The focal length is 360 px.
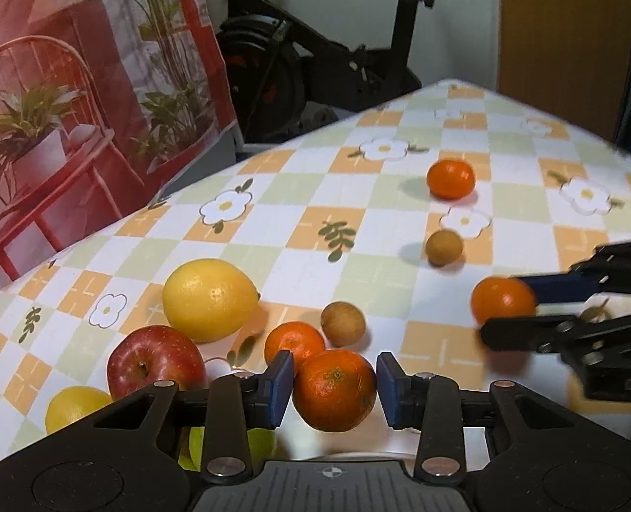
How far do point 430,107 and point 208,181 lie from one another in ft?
0.997

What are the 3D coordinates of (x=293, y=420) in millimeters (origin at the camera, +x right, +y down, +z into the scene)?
(-13, 96, 199)

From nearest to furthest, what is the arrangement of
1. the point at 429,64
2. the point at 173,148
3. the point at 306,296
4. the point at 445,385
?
the point at 445,385, the point at 306,296, the point at 173,148, the point at 429,64

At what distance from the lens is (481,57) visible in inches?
43.78

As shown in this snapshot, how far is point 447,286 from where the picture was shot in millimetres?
244

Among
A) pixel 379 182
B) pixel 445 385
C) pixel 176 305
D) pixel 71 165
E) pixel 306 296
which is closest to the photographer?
pixel 445 385

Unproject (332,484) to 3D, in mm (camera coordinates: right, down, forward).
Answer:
(3, 40, 55)

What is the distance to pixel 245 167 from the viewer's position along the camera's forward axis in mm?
418

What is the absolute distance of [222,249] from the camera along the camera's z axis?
31.8 cm

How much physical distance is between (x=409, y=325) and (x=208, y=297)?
12.9 centimetres

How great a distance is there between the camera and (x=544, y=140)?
1.165ft

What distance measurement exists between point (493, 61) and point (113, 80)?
4.102 feet

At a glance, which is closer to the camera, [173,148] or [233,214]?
[233,214]

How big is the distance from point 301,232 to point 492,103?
1.156 feet

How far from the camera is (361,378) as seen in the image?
0.461ft

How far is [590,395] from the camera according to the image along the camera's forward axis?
0.105m

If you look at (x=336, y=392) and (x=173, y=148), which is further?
(x=173, y=148)

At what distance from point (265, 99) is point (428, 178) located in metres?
1.126

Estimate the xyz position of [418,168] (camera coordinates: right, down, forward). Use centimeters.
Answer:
(10.2, -8.9, 34.9)

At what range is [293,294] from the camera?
26.6 cm

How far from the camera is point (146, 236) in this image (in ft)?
1.175

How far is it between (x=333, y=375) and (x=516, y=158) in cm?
32.3

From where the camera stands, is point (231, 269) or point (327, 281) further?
point (327, 281)
